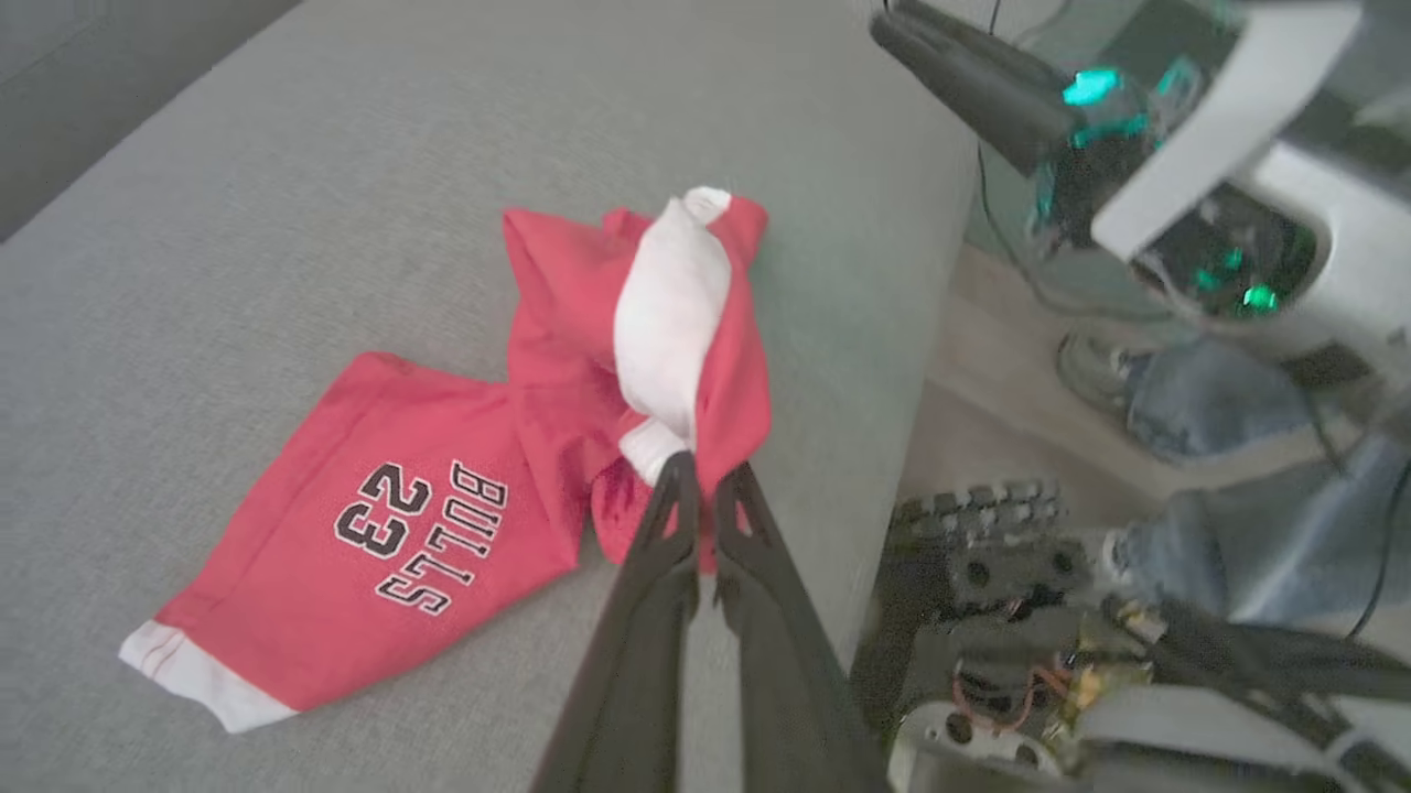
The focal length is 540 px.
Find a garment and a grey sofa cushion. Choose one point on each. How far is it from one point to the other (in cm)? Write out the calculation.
Garment: pixel (409, 519), depth ≈ 22.4 cm
Grey sofa cushion: pixel (271, 243), depth ≈ 28.2 cm
Difference in the image plane ≈ 17.5 cm
Depth difference = 28.2 - 22.4 = 5.8 cm
Straight-line distance = √(difference in the image plane² + depth difference²) = √(17.5² + 5.8²) = 18.4 cm
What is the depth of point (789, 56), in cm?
46.2
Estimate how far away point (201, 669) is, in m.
0.203
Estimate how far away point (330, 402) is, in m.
0.243
